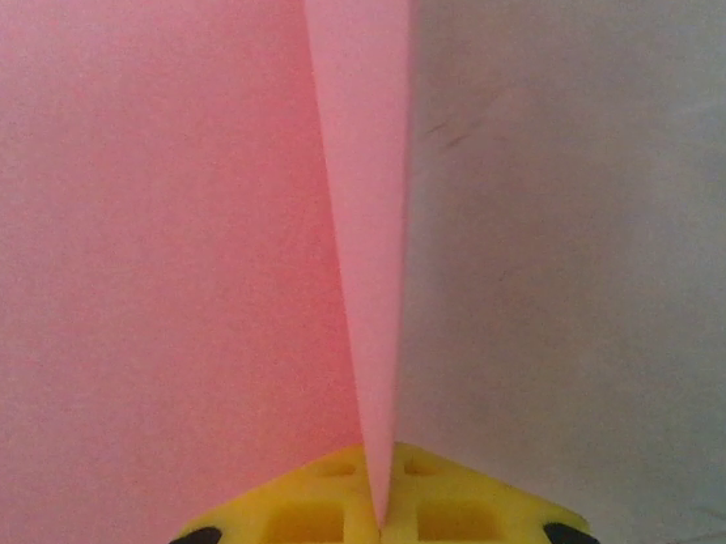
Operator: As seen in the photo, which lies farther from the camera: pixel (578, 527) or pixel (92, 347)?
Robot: pixel (92, 347)
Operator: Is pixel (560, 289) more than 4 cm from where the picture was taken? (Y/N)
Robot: Y.
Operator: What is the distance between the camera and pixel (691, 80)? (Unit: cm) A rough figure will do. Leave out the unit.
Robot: 7
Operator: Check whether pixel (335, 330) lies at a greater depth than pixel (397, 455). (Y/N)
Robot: Y.
